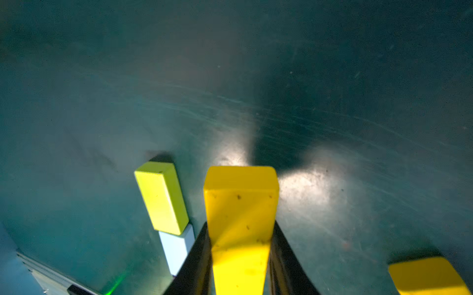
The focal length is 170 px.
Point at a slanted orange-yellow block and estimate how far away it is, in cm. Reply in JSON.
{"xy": [240, 189], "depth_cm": 6.6}
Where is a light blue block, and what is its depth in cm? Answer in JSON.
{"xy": [176, 244], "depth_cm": 14.8}
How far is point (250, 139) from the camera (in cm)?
10.5
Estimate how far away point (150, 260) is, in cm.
20.5
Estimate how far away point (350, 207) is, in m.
0.100
